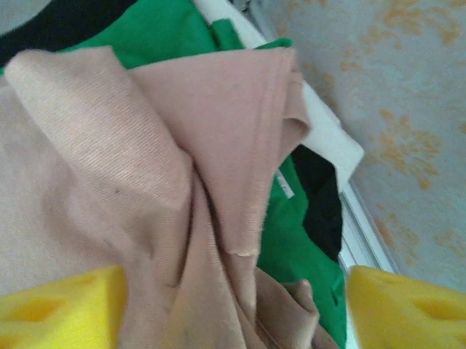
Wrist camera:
Left or right of the gripper: the bright green t-shirt at pixel <299, 247>?
Answer:
right
In the approach direction, what's the distance between the fingertips and the bright green t-shirt at pixel <299, 247>? Report lengths in inches. Round it.
Answer:
2
